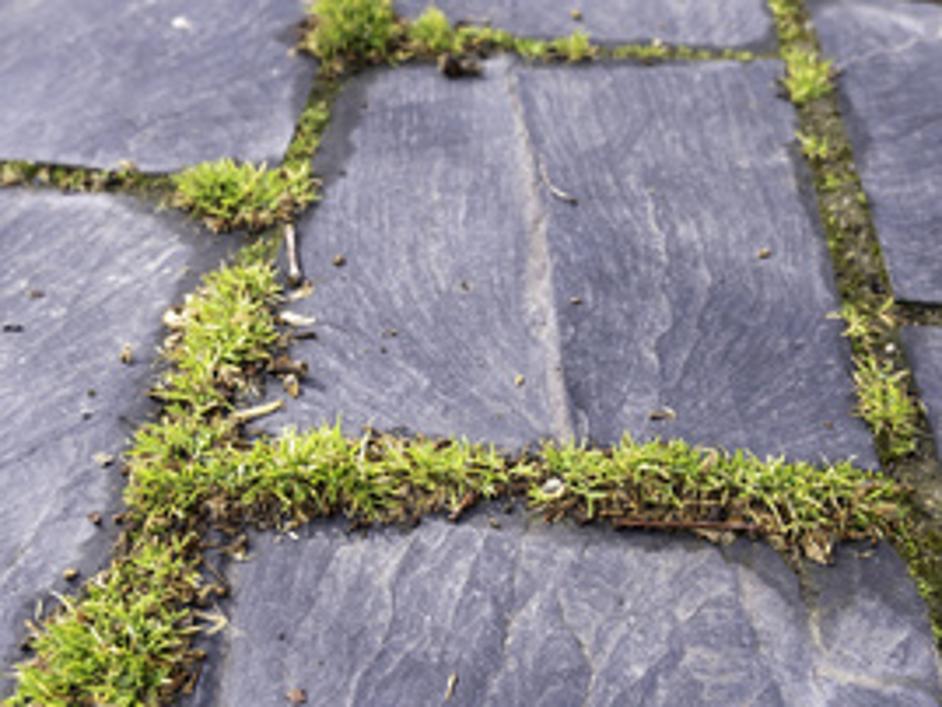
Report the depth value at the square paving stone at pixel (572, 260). 0.801 m
